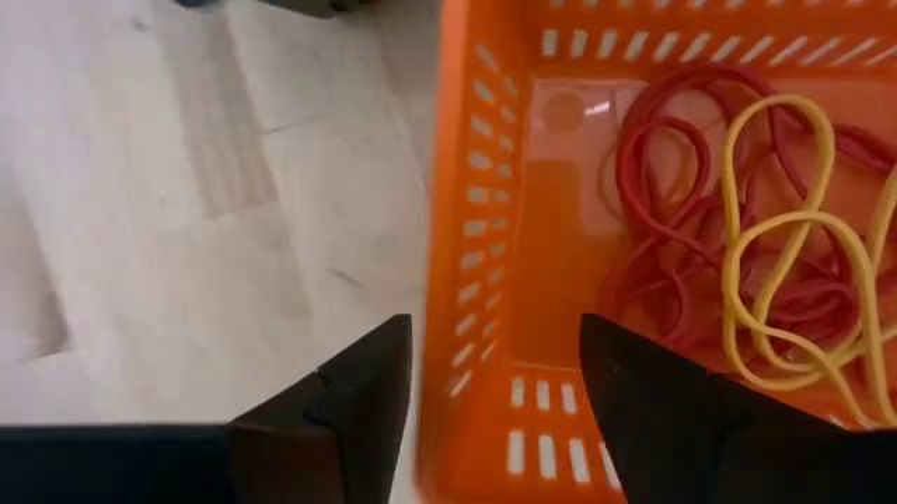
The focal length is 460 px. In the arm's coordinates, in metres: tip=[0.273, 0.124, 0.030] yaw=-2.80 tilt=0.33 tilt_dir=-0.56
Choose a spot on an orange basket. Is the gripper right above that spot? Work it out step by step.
Orange basket: pixel (484, 210)
Where the gripper would land: (494, 330)
Error right in the image ≈ -0.001 m
Error up in the image ≈ 0.029 m
Image right, in the arm's axes = (cos(yaw), sin(yaw)) = (cos(-2.80), sin(-2.80)) = (-0.942, -0.335)
Image up, in the arm's axes = (-sin(yaw), cos(yaw)) = (0.335, -0.942)
Move = error right × image right + error up × image up = -0.001 × (-0.942, -0.335) + 0.029 × (0.335, -0.942) = (0.011, -0.027) m
Target = tip + move = (0.273, 0.124) + (0.011, -0.027) = (0.284, 0.097) m
Distance to move = √(0.011² + (-0.027)²) = 0.029 m
Lined up (within 0.02 m)? 0.029 ≥ 0.02, so no
